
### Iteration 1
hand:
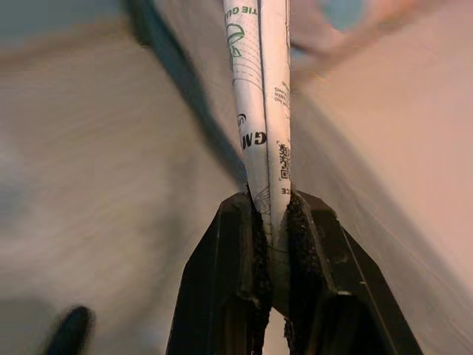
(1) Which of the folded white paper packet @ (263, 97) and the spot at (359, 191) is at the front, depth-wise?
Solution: The folded white paper packet @ (263, 97).

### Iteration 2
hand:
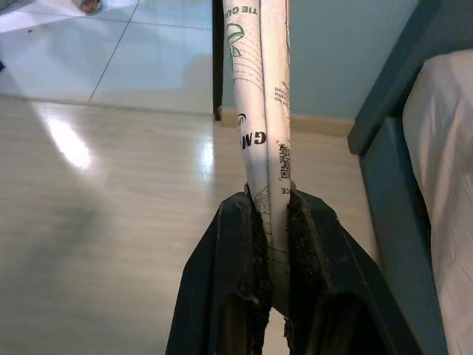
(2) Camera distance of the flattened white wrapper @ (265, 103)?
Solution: 8.6 centimeters.
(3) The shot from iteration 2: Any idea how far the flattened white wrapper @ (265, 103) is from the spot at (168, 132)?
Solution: 94.1 centimeters.
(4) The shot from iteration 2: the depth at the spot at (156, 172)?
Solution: 90.7 centimeters.
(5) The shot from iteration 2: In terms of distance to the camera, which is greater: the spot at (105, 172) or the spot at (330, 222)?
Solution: The spot at (105, 172).
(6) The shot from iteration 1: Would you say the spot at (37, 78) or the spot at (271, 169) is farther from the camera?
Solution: The spot at (37, 78).
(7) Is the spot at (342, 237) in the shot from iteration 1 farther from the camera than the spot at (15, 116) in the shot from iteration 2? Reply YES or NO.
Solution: NO.
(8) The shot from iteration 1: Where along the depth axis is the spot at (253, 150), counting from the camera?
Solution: 8.0 centimeters.
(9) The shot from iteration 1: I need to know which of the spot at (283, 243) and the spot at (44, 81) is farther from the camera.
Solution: The spot at (44, 81).
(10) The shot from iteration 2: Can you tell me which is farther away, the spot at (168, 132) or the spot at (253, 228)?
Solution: The spot at (168, 132).
